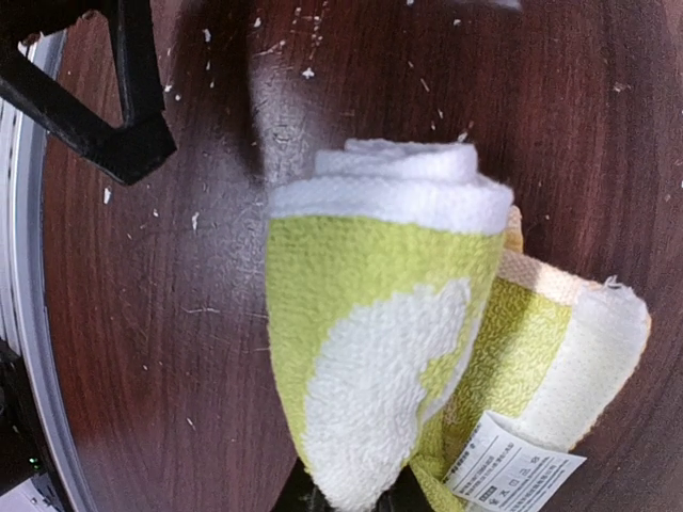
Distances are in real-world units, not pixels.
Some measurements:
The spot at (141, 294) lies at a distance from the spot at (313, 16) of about 12.5 centimeters.
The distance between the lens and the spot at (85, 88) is 13.0 centimeters.
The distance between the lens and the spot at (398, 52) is 9.2 centimeters.
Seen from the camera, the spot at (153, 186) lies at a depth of 12.4 centimeters.
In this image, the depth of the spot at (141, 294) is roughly 13.4 centimeters.
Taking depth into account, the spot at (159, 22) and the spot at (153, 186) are 6.9 centimeters apart.
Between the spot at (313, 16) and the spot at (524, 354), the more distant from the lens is the spot at (313, 16).
